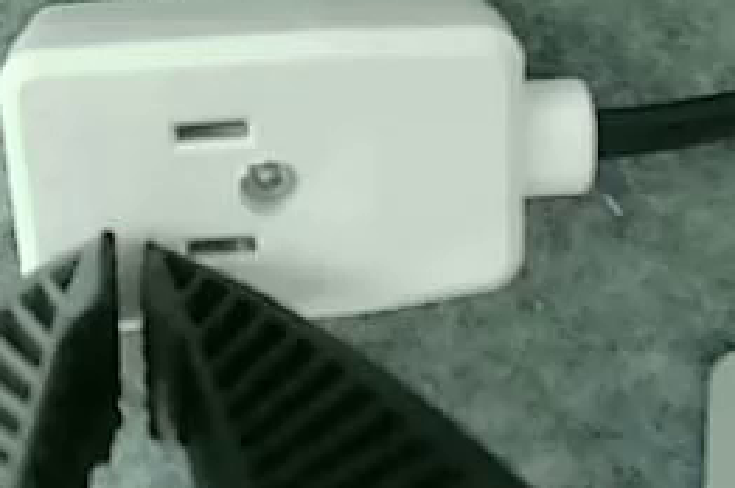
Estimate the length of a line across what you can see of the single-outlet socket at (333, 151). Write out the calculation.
Actual size ≈ 5.8 cm
Endpoints: (4, 151), (598, 151)
Apparent size = 598 - 4 = 594 px
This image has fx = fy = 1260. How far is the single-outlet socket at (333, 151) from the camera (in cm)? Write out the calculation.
Distance from the camera = focal length * actual size / apparent size = 1260 * 5.8 / 594 = 12.3 cm
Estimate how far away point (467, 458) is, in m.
0.09
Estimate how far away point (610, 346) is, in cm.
14.7
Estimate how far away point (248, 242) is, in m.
0.12
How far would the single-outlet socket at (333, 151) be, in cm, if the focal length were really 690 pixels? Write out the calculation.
Distance from the camera = focal length * actual size / apparent size = 690 * 5.8 / 594 = 6.7 cm
